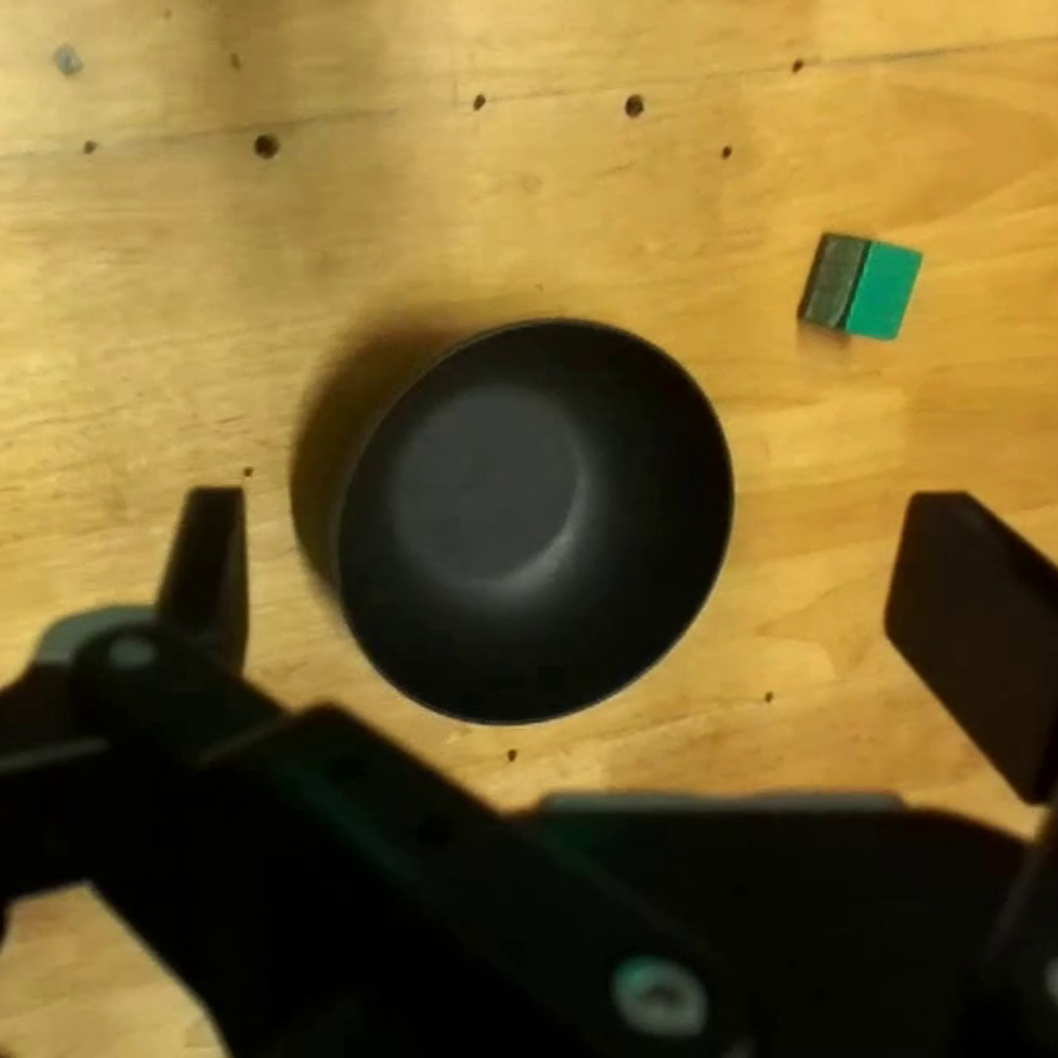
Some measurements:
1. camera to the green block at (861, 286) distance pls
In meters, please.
0.519 meters
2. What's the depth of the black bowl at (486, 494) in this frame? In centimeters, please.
52.2 centimeters
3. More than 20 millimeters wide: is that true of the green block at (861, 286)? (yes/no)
Yes
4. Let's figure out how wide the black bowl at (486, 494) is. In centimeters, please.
17.0 centimeters
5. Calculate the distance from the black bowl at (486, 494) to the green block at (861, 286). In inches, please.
7.3 inches
